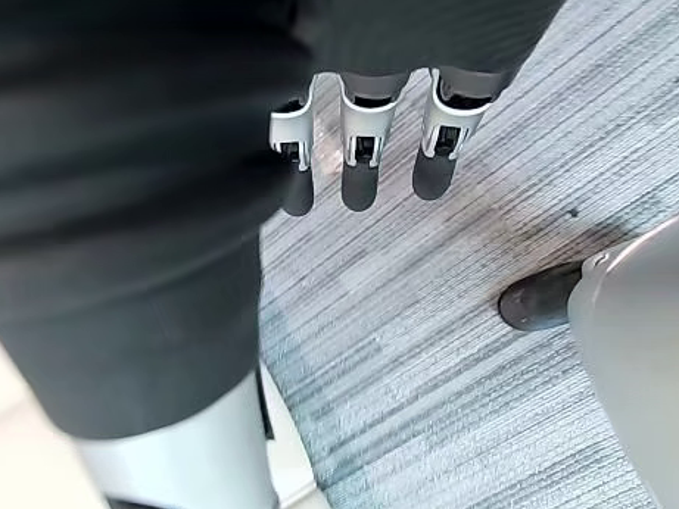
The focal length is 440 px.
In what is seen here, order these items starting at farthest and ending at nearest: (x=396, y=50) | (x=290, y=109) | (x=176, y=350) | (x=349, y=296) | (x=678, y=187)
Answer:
(x=349, y=296) → (x=678, y=187) → (x=290, y=109) → (x=396, y=50) → (x=176, y=350)

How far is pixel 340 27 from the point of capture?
7.4 cm

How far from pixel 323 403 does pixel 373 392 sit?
0.258ft

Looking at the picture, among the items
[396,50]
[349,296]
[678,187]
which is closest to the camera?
[396,50]

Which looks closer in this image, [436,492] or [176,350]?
[176,350]

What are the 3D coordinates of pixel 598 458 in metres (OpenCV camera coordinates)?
(0.294, 0.231, 0.525)

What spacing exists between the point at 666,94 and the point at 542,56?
140mm

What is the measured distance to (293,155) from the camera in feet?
0.47

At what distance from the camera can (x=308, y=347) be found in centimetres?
65.9

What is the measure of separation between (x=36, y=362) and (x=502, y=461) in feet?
1.99

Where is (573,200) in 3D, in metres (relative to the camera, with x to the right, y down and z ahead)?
(0.276, -0.064, 0.534)

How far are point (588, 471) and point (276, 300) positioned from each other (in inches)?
17.59

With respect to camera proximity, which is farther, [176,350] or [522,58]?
[522,58]

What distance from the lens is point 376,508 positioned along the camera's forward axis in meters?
0.62

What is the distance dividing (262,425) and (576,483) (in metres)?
0.58

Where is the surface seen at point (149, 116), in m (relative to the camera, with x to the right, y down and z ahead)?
(-0.020, -0.014, 0.046)

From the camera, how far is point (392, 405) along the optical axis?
0.61 m

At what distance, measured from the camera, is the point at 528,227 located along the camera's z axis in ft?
1.81

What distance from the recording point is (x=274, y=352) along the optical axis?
26.77 inches

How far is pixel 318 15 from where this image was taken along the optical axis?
6.5 centimetres

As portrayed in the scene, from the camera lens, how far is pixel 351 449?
0.63 meters

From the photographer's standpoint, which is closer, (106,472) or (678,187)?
(106,472)

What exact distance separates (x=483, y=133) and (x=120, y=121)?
588 millimetres
